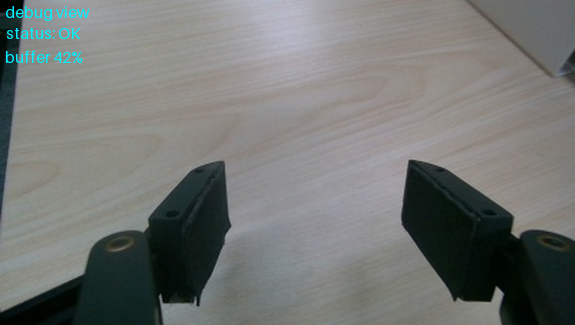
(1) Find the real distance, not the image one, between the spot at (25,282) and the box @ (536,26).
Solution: Approximately 0.321 m.
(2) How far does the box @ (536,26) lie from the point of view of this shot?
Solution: The camera is 0.196 m from the box @ (536,26).
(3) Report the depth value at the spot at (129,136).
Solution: Its depth is about 0.164 m.
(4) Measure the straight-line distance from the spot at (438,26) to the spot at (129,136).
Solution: About 0.231 m, straight-line.
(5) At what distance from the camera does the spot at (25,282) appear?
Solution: That's 0.125 m.
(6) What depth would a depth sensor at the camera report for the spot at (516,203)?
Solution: 0.155 m.
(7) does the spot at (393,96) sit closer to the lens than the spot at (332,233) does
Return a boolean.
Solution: false
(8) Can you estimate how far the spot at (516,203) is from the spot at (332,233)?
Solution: roughly 0.101 m
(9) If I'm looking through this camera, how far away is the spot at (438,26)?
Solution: 0.224 m from the camera.
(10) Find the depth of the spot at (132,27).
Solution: 0.205 m.
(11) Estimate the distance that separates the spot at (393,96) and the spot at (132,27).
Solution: About 0.185 m, straight-line.
